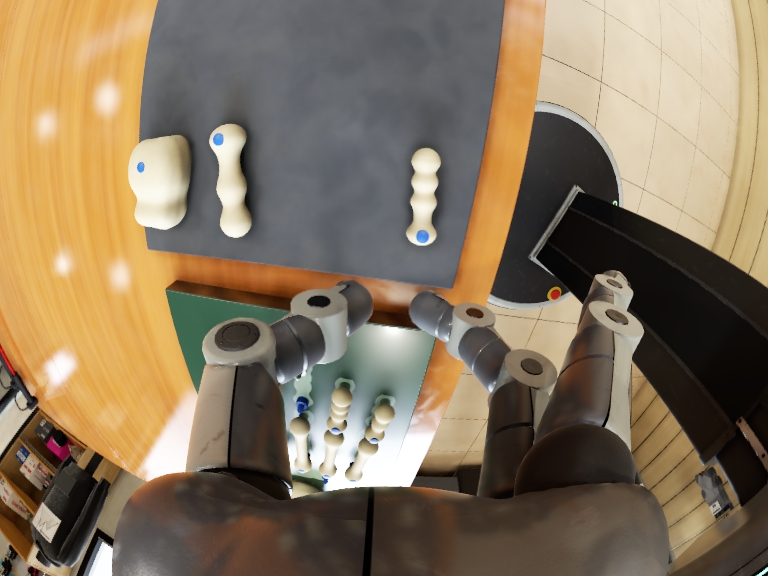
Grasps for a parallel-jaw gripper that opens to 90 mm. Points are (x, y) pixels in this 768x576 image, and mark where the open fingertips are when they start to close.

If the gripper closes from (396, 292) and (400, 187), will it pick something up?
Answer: No

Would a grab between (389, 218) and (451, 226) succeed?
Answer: Yes

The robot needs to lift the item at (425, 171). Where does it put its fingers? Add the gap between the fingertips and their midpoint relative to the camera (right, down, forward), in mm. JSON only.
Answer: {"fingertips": [[392, 193], [451, 198]], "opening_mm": 38, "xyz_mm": [24, -59, 182]}

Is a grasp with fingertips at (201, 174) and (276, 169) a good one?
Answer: Yes

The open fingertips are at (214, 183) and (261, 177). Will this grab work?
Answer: Yes

